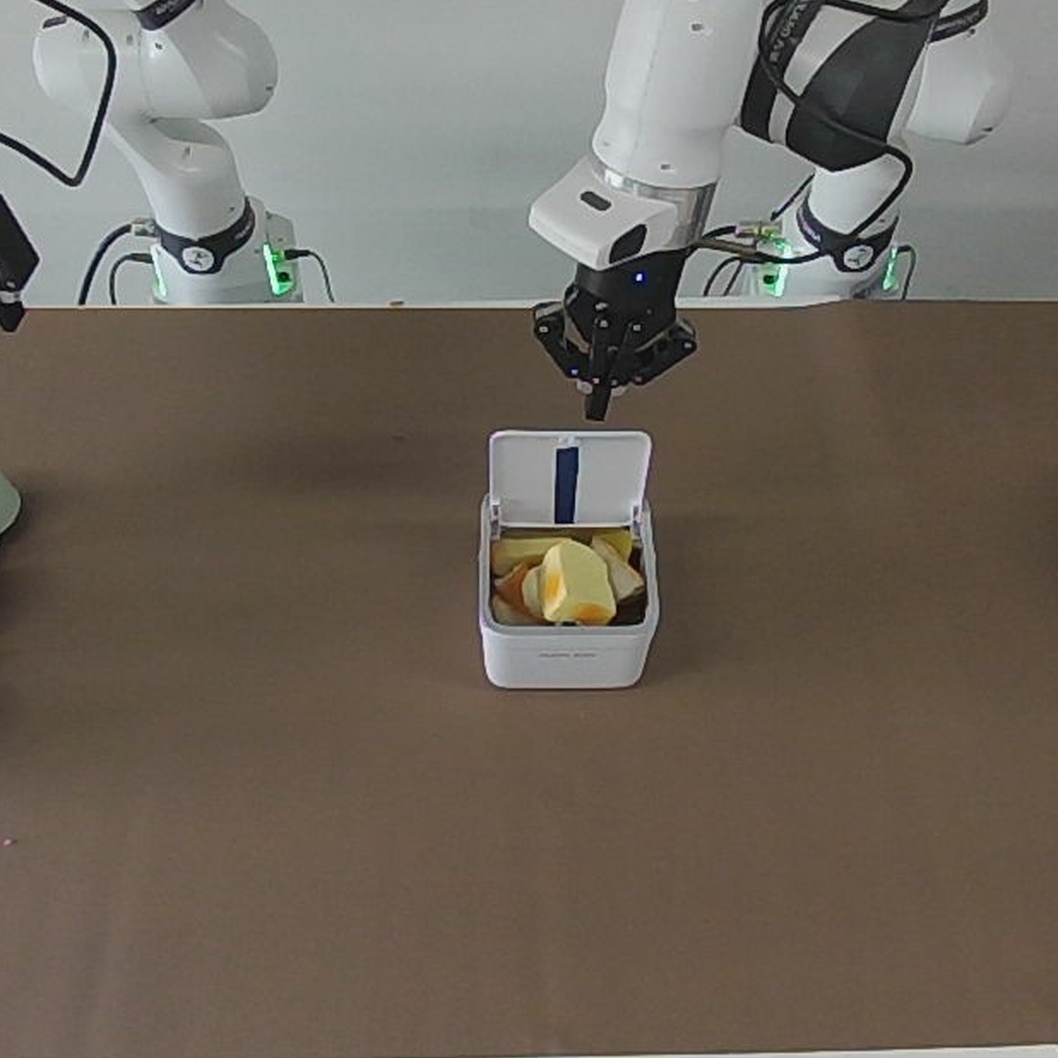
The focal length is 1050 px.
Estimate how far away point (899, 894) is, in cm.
85.5
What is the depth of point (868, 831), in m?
0.89
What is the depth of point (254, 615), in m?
1.00
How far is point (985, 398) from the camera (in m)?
1.17
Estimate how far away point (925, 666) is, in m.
0.98
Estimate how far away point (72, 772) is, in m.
0.90
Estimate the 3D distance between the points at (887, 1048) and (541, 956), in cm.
26.7
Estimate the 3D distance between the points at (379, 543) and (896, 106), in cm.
61.9
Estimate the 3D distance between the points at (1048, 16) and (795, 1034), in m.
1.57
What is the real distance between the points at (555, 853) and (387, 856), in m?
0.14
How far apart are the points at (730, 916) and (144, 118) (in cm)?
99.1
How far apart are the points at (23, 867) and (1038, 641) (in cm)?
91.8
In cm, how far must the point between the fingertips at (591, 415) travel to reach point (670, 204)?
22.2
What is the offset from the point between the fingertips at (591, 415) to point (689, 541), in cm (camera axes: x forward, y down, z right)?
19.8, 11.0, 10.8
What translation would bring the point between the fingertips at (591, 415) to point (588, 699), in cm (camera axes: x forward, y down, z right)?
9.1, 24.8, 0.2
